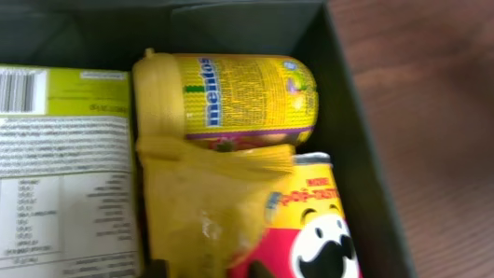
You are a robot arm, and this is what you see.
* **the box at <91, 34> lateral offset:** 2.0 in to the left.
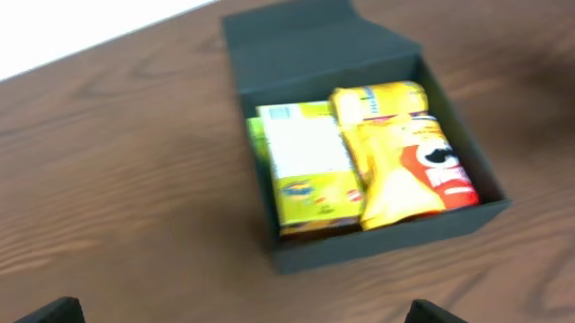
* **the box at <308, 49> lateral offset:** 3.2 in to the right.
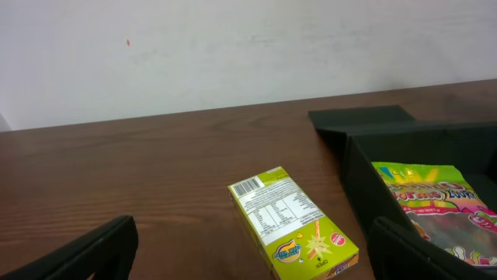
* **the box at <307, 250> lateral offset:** 2.2 in to the right.
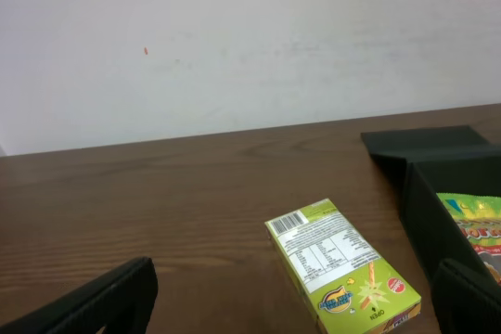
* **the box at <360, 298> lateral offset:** 2.2 in to the right.
